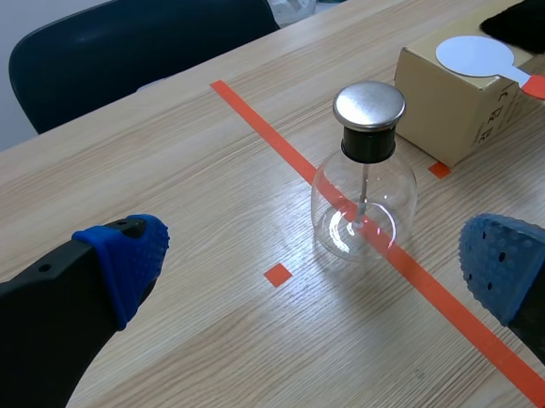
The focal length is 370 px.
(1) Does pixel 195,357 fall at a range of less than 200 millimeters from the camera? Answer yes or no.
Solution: no
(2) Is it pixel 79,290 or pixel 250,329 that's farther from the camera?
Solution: Pixel 250,329 is farther.
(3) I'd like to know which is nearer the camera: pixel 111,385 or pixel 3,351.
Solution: Pixel 3,351 is nearer the lens.
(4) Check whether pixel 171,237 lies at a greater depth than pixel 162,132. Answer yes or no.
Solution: no
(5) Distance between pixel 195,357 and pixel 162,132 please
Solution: Roughly 300 millimeters in a straight line.
